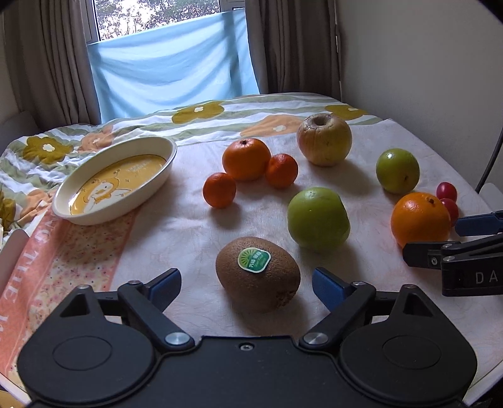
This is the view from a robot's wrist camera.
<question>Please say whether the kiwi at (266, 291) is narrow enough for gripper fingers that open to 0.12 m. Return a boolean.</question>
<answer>true</answer>
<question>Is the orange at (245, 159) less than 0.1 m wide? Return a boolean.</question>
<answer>true</answer>
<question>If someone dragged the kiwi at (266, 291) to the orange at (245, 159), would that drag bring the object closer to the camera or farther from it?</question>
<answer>farther</answer>
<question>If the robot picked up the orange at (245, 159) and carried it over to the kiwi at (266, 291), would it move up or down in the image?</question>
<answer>down</answer>
